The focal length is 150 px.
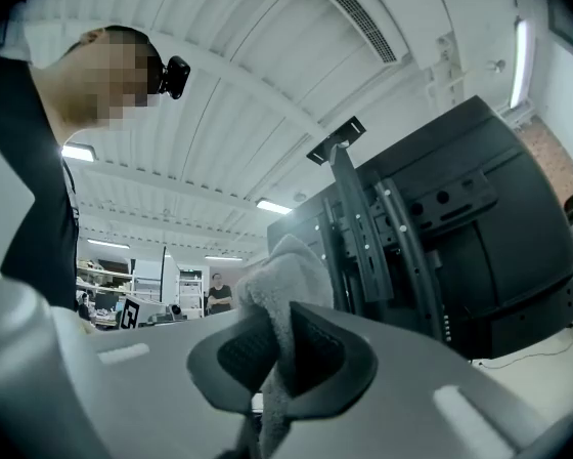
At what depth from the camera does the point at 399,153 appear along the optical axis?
428 millimetres

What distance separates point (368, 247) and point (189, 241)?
469.3 cm

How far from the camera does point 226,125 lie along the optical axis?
1.40m

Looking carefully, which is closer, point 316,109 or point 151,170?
point 316,109

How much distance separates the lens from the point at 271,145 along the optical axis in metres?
1.74

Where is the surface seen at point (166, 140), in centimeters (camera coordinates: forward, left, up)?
(137.0, 139.5, 101.2)

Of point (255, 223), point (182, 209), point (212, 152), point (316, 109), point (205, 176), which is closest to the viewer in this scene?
point (316, 109)

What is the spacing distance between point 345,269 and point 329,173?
2.17 m

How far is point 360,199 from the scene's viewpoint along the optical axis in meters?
0.41

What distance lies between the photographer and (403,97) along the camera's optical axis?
114.5cm

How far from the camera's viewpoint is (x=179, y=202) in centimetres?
242.5

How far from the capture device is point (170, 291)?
1.27 metres

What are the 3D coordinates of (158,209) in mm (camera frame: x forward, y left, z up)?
(2485, 2487, 371)

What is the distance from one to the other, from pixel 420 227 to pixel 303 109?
64.29 inches

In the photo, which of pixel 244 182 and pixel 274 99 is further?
pixel 244 182

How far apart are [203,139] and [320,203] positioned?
1.65m

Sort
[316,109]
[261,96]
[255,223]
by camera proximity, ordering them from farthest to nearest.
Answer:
[255,223] → [316,109] → [261,96]

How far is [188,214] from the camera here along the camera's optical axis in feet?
9.29

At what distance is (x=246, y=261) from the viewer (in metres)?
5.15

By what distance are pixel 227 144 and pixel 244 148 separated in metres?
0.20

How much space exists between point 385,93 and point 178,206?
3.51 m

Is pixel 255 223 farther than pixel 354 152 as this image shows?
Yes

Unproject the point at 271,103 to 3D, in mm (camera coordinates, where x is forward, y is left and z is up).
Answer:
(1139, 136, 1113)
